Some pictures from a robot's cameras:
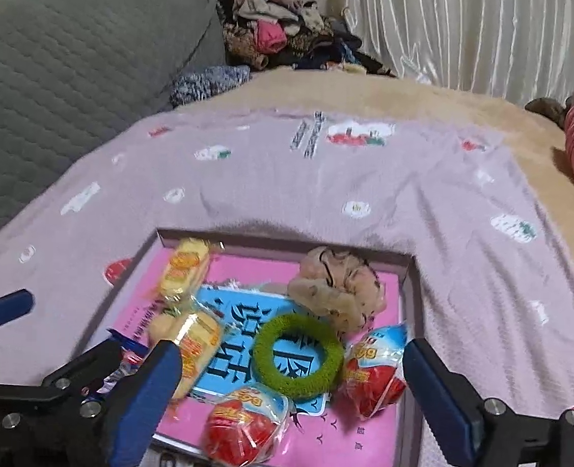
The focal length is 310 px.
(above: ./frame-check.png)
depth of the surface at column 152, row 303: 312 mm
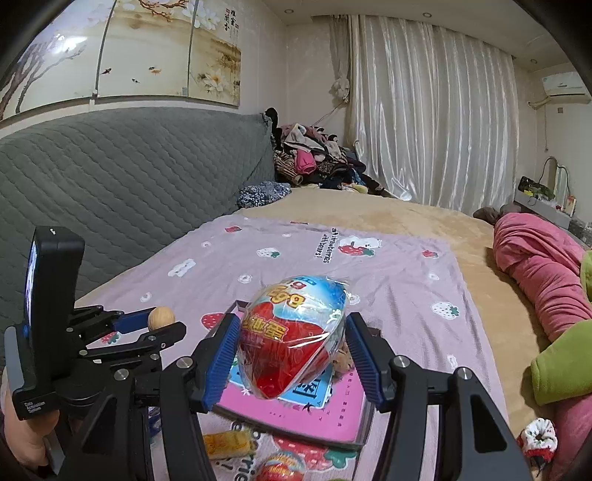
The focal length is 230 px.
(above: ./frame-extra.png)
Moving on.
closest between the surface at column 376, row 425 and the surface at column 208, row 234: the surface at column 376, row 425
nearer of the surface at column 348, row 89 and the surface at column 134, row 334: the surface at column 134, row 334
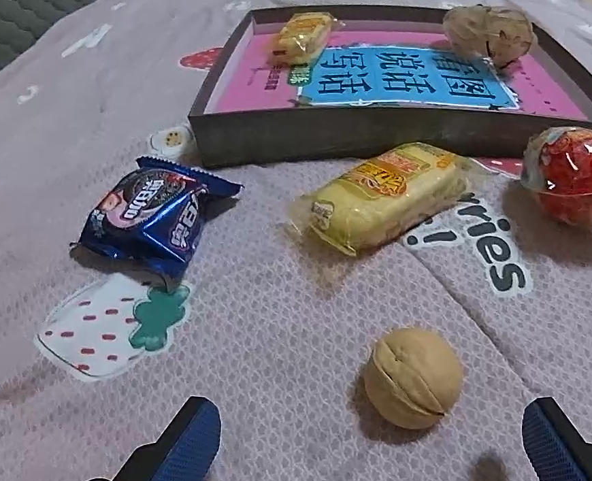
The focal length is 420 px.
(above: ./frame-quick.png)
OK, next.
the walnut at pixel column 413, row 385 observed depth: 121 mm
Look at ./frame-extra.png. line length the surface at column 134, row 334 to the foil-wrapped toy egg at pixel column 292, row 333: 472 mm
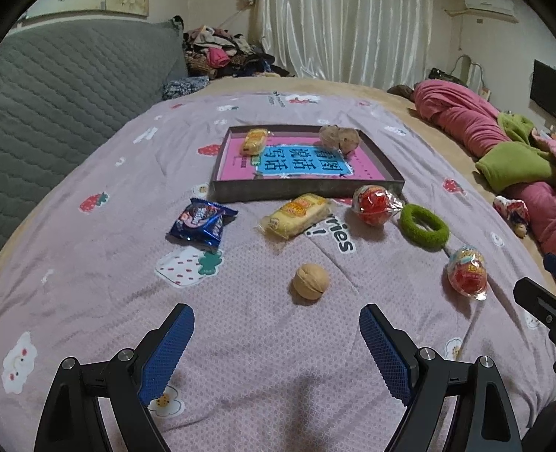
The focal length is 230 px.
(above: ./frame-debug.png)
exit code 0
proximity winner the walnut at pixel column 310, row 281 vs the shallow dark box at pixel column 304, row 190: the walnut
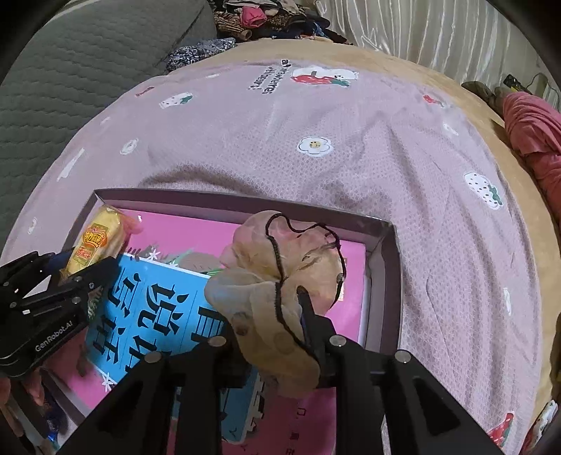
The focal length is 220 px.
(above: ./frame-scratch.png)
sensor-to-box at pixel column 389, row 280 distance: 127 mm
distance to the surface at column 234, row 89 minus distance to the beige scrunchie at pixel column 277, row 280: 212 mm
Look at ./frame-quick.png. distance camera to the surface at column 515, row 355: 139 mm
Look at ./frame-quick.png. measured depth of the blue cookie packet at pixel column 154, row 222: 187 mm
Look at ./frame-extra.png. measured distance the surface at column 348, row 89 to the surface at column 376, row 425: 2765 mm
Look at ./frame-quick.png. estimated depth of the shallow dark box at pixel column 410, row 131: 241 mm
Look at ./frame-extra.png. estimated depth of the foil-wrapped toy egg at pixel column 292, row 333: 94 mm
